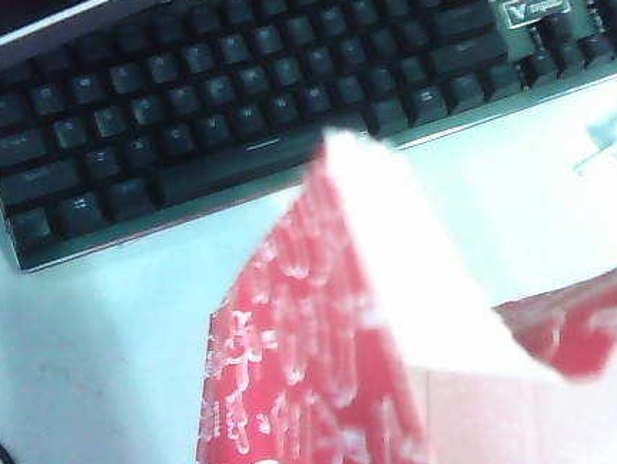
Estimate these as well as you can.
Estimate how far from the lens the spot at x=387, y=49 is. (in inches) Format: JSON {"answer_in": 14}
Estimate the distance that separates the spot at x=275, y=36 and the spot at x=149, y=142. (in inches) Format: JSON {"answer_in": 3}
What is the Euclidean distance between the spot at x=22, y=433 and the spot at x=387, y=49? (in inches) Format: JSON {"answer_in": 11}
